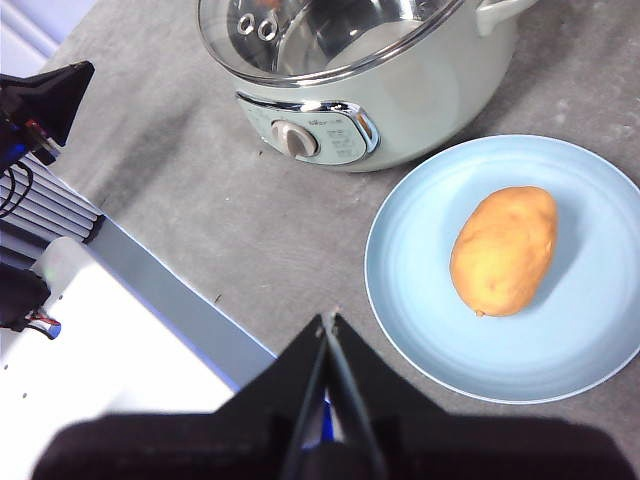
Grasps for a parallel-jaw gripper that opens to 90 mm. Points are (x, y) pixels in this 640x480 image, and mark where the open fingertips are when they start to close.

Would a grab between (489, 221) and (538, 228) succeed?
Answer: No

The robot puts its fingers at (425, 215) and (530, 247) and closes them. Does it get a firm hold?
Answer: No

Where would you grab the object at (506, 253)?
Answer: [[446, 237], [566, 274]]

